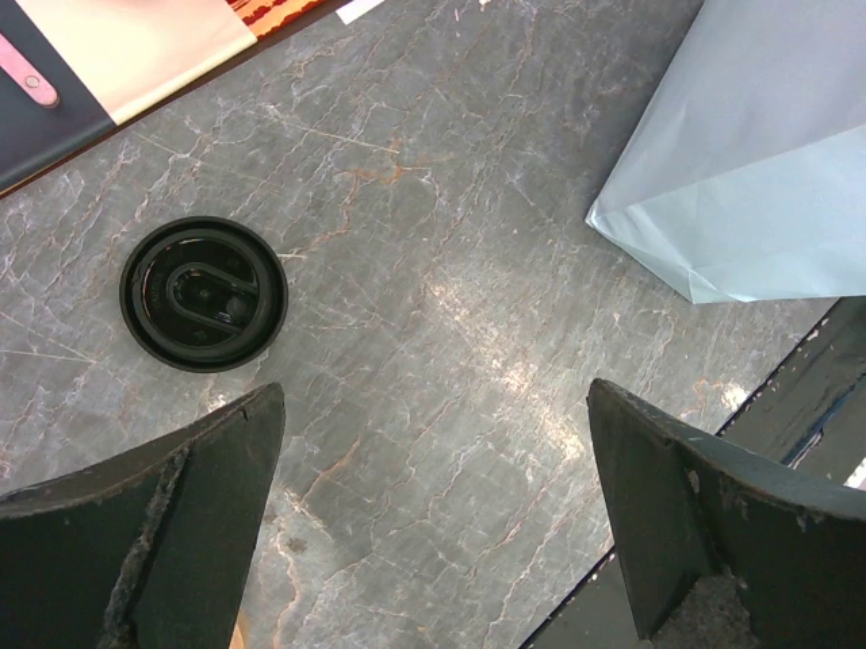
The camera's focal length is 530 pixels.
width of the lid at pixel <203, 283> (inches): 3
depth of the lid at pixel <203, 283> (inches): 11
